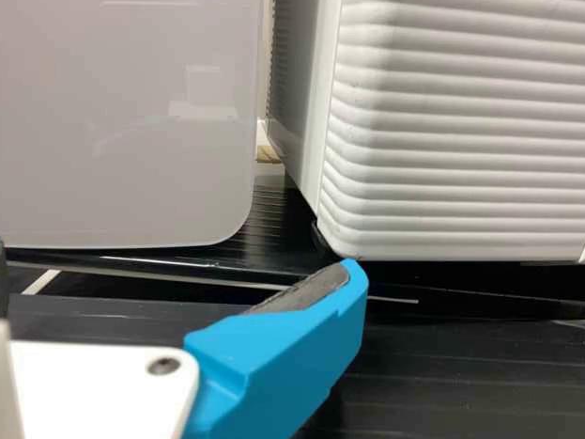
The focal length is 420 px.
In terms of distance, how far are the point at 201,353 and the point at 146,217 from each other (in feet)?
0.65

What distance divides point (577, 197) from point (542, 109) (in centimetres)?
6.0

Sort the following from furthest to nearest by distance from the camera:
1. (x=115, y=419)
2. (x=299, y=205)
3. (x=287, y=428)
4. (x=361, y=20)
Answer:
1. (x=299, y=205)
2. (x=361, y=20)
3. (x=287, y=428)
4. (x=115, y=419)

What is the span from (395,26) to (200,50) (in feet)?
0.33

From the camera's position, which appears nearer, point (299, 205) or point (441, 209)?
point (441, 209)

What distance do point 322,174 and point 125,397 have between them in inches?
8.02

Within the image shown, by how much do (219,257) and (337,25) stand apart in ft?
0.53

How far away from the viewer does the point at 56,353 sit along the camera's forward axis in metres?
0.07

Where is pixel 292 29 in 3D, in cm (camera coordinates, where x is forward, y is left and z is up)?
(31.9, 0.0, 14.2)

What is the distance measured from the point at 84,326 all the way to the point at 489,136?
0.24 metres

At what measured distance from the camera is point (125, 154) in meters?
0.25

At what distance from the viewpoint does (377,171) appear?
218 millimetres

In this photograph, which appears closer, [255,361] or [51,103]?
[255,361]

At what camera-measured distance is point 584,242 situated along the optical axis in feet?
0.82

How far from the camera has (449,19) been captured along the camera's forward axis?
192 millimetres

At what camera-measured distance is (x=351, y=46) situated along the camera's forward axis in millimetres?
207

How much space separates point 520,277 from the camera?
11.81 inches

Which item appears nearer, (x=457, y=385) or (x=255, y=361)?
(x=255, y=361)

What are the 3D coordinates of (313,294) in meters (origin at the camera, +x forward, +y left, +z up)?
(0.115, -0.006, -0.020)

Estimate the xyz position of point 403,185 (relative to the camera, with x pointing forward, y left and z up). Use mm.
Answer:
(223, -58, 18)

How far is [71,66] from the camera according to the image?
22.5 centimetres

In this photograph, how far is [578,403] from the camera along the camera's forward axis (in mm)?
217

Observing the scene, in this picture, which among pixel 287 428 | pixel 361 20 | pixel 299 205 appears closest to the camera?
pixel 287 428
